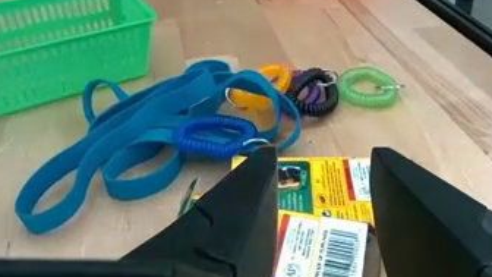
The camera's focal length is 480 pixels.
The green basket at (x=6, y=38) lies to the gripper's left.
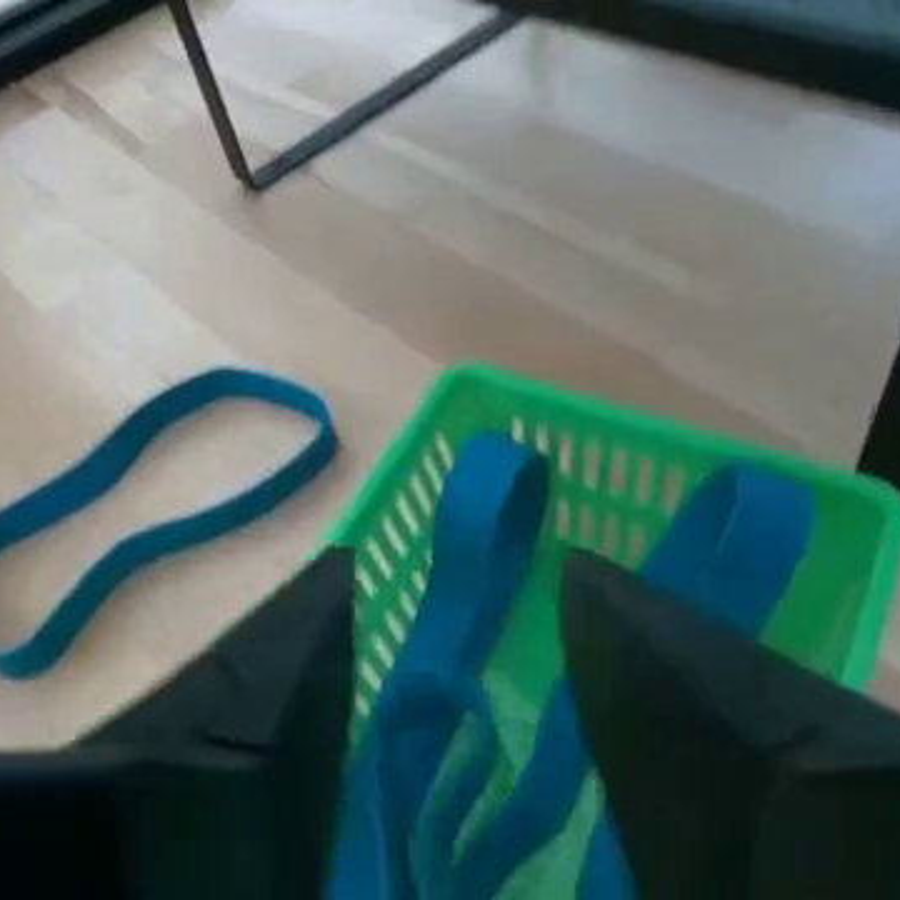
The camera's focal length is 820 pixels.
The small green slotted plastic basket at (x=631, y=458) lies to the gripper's right.
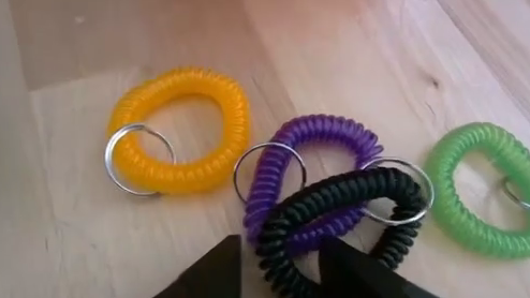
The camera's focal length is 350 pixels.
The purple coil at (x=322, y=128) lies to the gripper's right.
